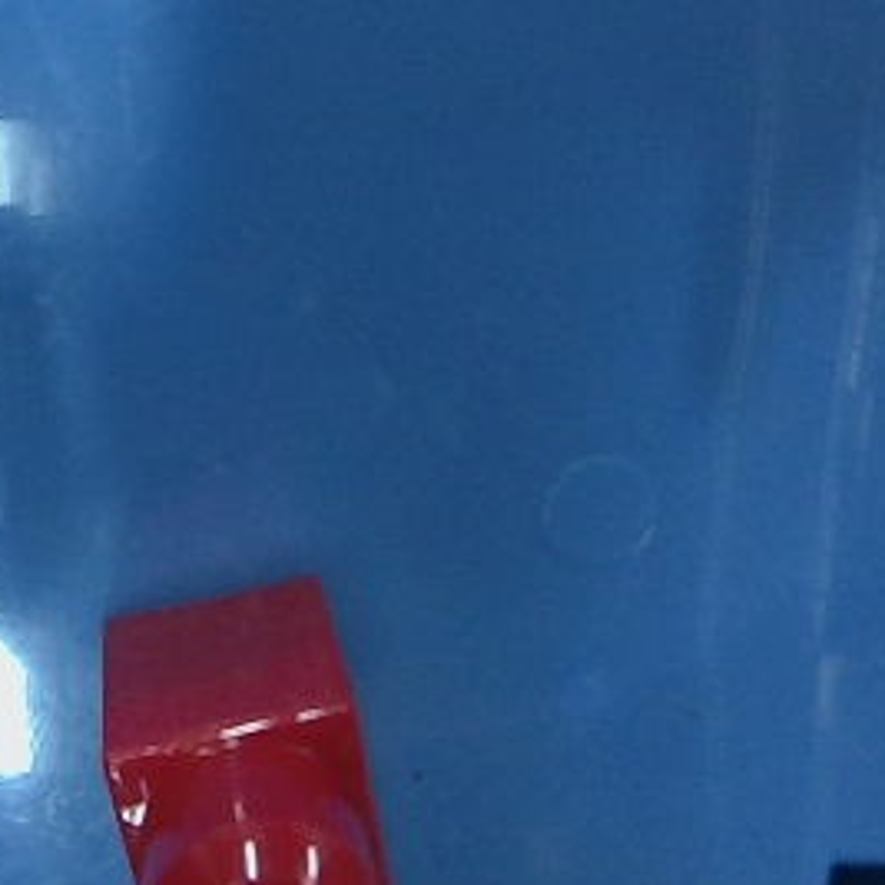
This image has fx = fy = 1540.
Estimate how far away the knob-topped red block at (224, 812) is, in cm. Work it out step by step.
Physical size: about 2.9 cm
Opposite edges: (123, 834), (366, 783)
Size in the image = sqrt((366 - 123)^2 + (834 - 783)^2) = 248 px
Depth = focal length * physical size / size in the image = 1540 * 2.9 / 248 = 18.0 cm
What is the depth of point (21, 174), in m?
0.198
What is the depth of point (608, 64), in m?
0.198
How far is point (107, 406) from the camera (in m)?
0.208
